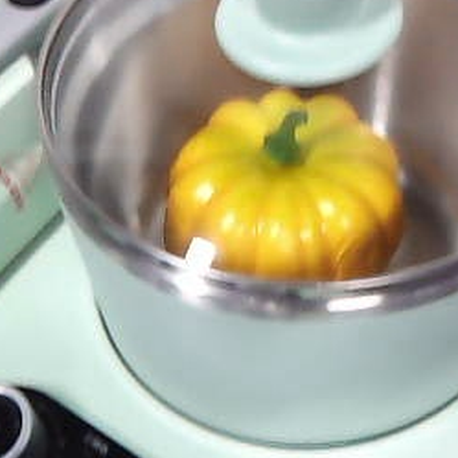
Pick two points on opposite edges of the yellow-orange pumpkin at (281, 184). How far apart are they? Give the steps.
Actual span ≈ 7.5 cm
Edges: (170, 184), (401, 184)
Apparent span = 401 − 170 = 231 px
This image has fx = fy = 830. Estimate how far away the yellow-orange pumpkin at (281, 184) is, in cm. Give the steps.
Distance = focal length × actual span / apparent span = 830 × 7.5 / 231 = 26.9 cm
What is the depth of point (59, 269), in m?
0.319
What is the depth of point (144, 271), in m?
0.214
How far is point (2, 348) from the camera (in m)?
0.303
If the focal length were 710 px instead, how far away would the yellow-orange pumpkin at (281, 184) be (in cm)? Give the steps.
Distance = focal length × actual span / apparent span = 710 × 7.5 / 231 = 23.1 cm
